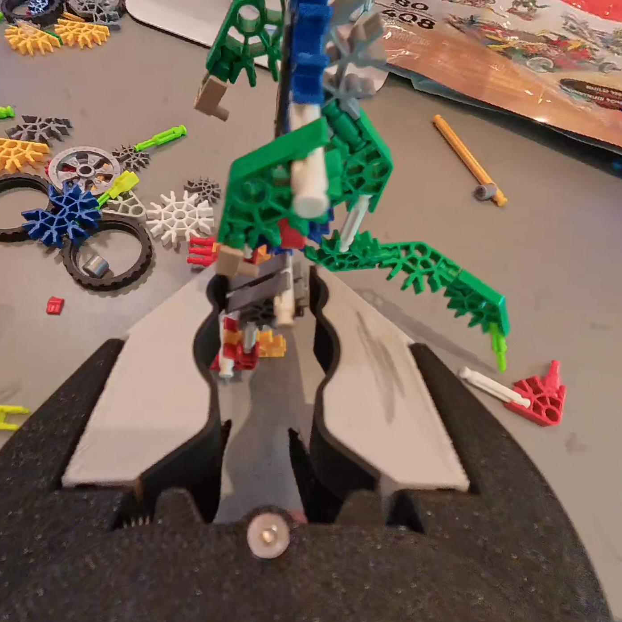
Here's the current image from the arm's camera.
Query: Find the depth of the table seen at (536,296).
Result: In camera coordinates, the table seen at (536,296) has a depth of 8.9 inches.
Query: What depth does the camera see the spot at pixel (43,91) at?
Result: From the viewpoint of this photo, the spot at pixel (43,91) is 8.9 inches away.
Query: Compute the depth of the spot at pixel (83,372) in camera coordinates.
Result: The image puts the spot at pixel (83,372) at a depth of 3.1 inches.
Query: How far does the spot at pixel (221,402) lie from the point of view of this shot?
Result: The spot at pixel (221,402) appears at a camera distance of 6.4 inches.
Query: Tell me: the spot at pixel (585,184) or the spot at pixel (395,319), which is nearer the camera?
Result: Of the spot at pixel (585,184) and the spot at pixel (395,319), the shallower in depth is the spot at pixel (395,319).
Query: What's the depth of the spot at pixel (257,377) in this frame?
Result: The spot at pixel (257,377) is at a depth of 6.8 inches.
